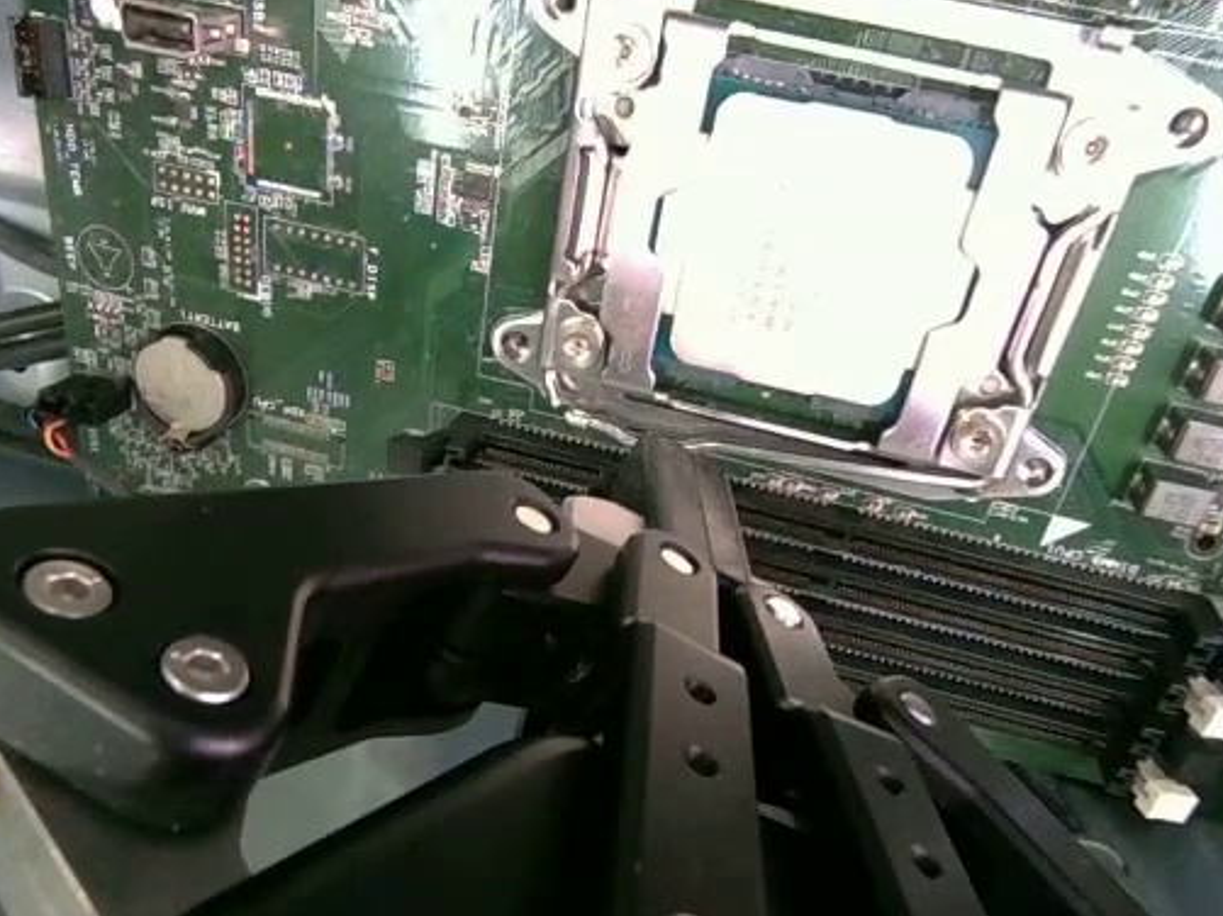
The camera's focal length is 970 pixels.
Q1. Which half of the photo should I crop off to keep the cpu, right or left?
A1. Left

Q2. If this photo were rotated 90 degrees clockwise, would the cpu end up nearer the top or bottom?
A2. Bottom

